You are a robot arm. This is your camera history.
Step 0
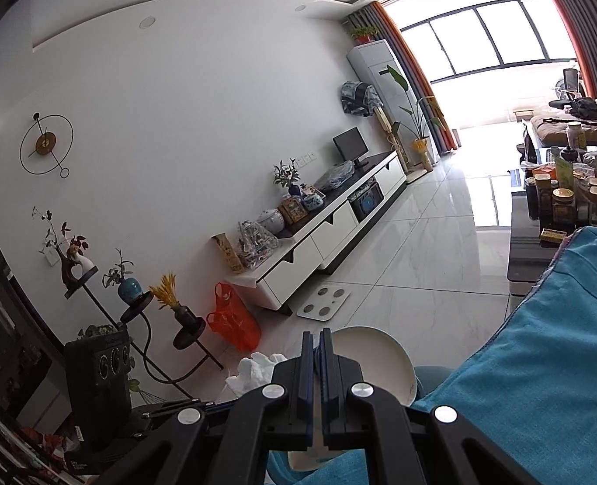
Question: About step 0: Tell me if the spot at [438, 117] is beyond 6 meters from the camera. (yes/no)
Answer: no

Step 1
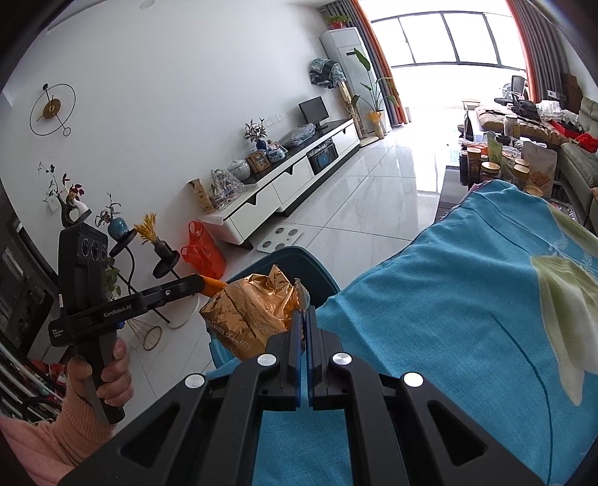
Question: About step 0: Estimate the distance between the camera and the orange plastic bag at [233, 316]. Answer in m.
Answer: 1.53 meters

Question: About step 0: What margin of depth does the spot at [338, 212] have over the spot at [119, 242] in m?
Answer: 0.62 meters

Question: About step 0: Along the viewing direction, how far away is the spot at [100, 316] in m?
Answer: 1.26 meters

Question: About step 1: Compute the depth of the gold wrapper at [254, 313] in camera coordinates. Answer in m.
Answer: 0.14 meters

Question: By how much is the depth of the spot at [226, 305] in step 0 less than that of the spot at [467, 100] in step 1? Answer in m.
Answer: 1.10 meters

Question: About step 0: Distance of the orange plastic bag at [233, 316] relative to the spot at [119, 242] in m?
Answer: 0.85 meters

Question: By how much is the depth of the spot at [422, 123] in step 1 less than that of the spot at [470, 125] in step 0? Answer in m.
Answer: 0.86 meters

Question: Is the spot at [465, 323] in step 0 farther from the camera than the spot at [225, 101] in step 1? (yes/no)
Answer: no

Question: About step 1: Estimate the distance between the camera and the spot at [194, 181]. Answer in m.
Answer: 1.52 meters

